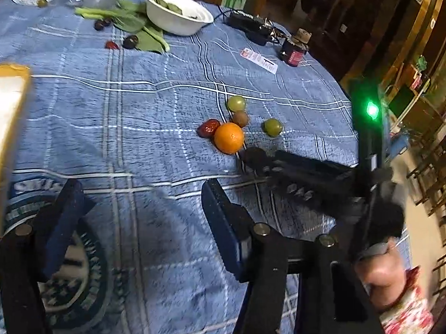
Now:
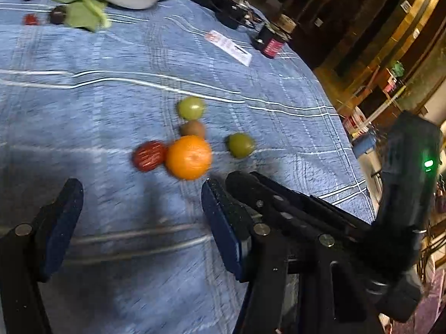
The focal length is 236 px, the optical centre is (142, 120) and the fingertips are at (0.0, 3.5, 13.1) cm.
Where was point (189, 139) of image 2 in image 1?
[227, 126]
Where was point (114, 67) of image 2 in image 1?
[180, 78]
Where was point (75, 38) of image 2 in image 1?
[149, 58]
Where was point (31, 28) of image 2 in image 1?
[114, 51]
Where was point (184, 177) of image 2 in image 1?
[226, 150]
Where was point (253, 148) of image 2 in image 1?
[282, 129]
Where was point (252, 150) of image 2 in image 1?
[282, 131]
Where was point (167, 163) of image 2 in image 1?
[215, 140]
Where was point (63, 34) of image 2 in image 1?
[140, 56]
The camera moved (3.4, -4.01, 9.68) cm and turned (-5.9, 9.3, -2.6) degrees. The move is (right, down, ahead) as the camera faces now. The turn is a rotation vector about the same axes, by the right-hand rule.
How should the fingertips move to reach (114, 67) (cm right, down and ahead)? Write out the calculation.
In image 1: (180, 78)
Lens distortion: too large to triangulate
Depth ≈ 24.1 cm
Right of the camera ≈ -2.9 cm
Down from the camera ≈ -5.6 cm
From the fingertips = (right, down, depth) − fingertips = (-2.9, -5.6, 24.1) − (0.0, 3.5, 13.1) = (-2.9, -9.1, 11.0) cm
Would the fingertips close on that exact spot? no
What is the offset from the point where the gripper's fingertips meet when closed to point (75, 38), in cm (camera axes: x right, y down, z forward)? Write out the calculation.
In image 1: (149, 58)
Lens distortion: too large to triangulate
Depth ≈ 23.7 cm
Right of the camera ≈ -7.3 cm
Down from the camera ≈ -9.0 cm
From the fingertips = (right, down, depth) − fingertips = (-7.3, -9.0, 23.7) − (0.0, 3.5, 13.1) = (-7.3, -12.5, 10.6) cm
Would the fingertips close on that exact spot? no
